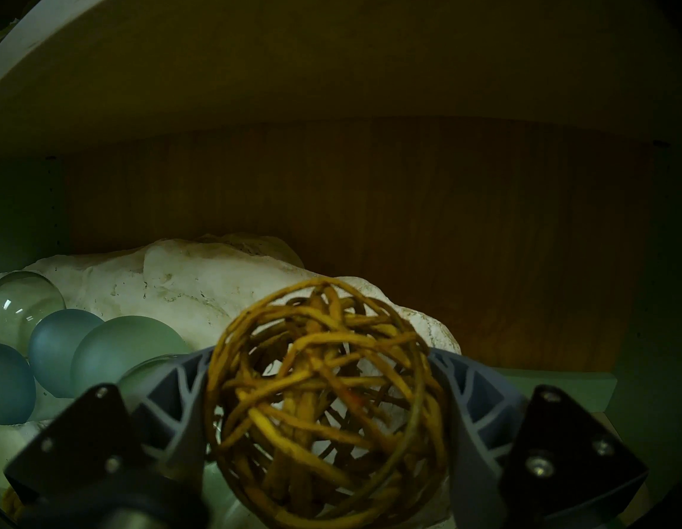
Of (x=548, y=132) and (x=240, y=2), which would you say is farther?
(x=548, y=132)

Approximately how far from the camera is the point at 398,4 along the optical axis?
8.5 cm

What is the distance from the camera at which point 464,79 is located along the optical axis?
168 millimetres

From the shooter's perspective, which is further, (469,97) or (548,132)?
(548,132)

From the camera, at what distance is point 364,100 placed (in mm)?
231

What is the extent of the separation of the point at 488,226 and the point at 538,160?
0.279ft

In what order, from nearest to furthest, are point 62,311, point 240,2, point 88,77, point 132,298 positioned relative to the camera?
point 240,2 → point 88,77 → point 62,311 → point 132,298

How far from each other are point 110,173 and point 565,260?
0.625m

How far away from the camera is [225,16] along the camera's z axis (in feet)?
0.288

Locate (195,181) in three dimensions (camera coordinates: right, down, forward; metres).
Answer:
(-0.191, -0.111, 0.363)

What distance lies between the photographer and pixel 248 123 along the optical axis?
32.5 cm

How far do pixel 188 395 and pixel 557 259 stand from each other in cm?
36.9

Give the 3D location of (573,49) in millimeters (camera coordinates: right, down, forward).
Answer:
(100, -91, 97)

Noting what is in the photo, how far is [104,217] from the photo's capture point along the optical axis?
1.339ft

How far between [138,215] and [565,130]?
21.87 inches

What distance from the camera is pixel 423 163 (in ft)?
1.008

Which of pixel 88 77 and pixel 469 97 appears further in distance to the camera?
pixel 469 97

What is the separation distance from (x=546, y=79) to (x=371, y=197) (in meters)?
0.203

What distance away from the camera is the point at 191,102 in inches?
8.30

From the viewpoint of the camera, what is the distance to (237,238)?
11.51 inches

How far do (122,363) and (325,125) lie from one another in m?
0.301

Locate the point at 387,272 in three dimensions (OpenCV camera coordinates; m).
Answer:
(0.056, 0.010, 0.348)

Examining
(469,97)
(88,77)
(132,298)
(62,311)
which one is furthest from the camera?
(132,298)
